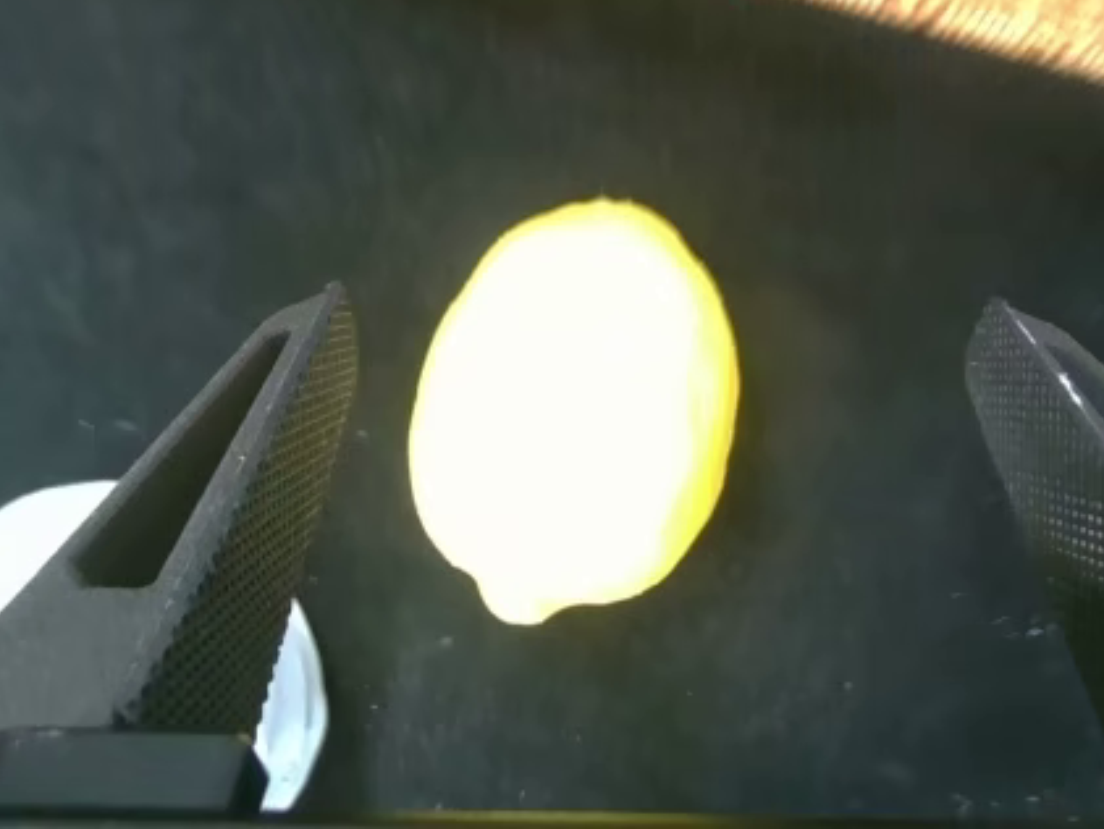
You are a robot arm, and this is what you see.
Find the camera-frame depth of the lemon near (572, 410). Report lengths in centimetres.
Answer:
16 cm
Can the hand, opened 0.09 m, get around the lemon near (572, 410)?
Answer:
Yep
